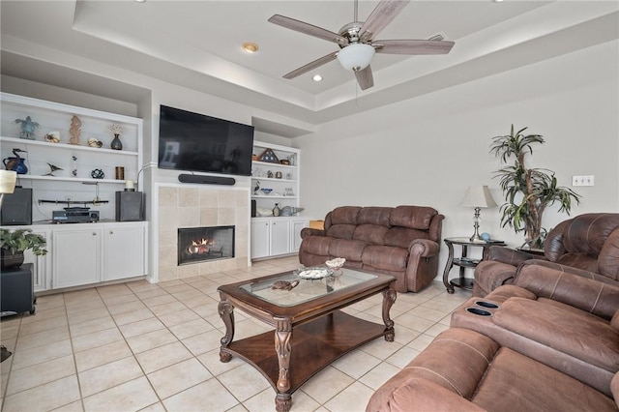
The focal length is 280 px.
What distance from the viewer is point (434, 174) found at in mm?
4133

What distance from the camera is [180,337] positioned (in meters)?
2.32

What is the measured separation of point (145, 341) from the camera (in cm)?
223

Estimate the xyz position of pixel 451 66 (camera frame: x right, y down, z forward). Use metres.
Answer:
(1.65, -1.63, 3.31)

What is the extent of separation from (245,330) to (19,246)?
201 cm

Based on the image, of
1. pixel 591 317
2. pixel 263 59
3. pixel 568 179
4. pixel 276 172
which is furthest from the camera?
pixel 276 172

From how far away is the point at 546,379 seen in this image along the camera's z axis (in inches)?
39.6

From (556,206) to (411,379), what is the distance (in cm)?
339

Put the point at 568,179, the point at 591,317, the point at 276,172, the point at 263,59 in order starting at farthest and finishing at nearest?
the point at 276,172
the point at 263,59
the point at 568,179
the point at 591,317

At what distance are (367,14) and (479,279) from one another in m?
2.71

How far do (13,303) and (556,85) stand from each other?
5.85 meters

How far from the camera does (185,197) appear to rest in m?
4.07

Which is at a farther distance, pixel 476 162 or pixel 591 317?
pixel 476 162

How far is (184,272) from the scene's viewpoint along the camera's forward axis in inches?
160

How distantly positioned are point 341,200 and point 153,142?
322 cm

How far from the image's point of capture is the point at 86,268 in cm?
343

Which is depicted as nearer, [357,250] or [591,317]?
[591,317]

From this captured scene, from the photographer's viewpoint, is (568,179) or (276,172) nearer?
(568,179)

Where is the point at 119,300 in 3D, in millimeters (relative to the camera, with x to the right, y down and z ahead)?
(-2110, 1047, 3154)

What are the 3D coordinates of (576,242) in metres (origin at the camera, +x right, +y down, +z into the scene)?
(2.18, 0.30, 2.31)

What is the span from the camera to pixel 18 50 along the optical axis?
2.91 m

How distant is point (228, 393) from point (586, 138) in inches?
159

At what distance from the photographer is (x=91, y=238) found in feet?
11.3
